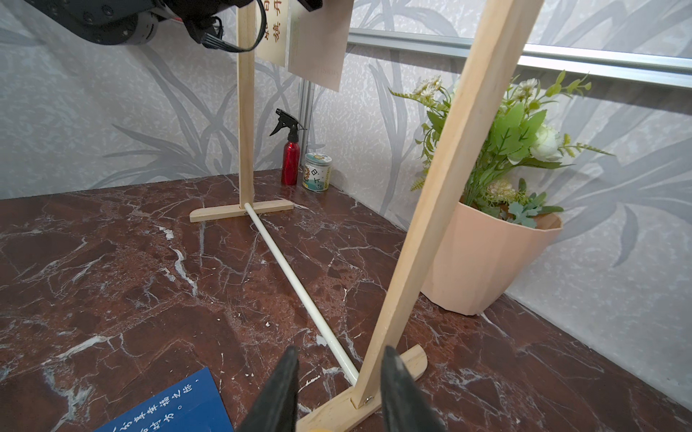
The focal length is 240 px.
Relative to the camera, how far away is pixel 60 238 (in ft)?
1.27

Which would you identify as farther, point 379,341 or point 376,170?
point 376,170

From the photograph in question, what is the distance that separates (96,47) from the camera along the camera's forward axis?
48.0 centimetres

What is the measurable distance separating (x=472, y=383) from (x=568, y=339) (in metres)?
0.24

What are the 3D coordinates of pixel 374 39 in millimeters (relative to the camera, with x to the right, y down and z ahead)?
(91, -411, 602)

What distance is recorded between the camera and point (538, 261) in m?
0.48

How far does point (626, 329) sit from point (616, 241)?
5.72 inches

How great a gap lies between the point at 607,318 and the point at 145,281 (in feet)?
2.50

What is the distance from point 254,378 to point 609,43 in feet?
2.17

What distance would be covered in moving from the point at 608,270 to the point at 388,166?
1.549 ft

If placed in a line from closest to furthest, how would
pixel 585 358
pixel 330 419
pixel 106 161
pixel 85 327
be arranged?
1. pixel 330 419
2. pixel 85 327
3. pixel 585 358
4. pixel 106 161

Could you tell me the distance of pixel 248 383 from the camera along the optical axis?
27.1 centimetres

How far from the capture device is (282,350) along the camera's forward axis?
0.31 m

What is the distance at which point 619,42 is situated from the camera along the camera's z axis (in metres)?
0.36

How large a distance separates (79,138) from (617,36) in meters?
0.99

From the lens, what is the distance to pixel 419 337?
0.37 m

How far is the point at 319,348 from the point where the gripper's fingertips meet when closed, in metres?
0.25

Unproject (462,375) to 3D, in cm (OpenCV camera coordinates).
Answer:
(16.8, 19.9, 32.8)

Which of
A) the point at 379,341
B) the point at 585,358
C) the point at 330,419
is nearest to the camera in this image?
the point at 379,341

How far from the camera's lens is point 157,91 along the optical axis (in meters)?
0.57

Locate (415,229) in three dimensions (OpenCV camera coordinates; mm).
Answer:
(52, 7, 163)

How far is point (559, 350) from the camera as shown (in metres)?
0.40

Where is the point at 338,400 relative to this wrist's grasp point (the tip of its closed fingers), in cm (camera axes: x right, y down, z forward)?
(0.0, 13.4, 16.8)

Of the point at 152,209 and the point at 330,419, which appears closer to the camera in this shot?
the point at 330,419

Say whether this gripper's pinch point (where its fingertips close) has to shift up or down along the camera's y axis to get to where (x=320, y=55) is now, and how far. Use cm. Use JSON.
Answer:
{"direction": "up", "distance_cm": 20.3}

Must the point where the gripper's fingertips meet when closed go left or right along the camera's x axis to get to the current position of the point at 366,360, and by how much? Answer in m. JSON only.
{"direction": "right", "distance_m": 0.026}

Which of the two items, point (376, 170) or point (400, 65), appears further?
point (376, 170)
